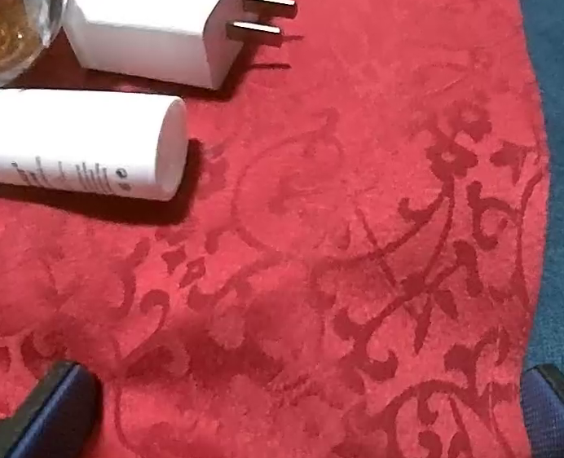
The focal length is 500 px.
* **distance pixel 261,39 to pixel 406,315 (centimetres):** 8
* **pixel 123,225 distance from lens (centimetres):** 11
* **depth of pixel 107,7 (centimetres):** 11
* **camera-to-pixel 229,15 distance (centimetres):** 12
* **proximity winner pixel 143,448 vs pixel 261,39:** pixel 143,448
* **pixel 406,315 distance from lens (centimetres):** 10
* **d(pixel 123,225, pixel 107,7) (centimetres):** 5
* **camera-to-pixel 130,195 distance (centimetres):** 10
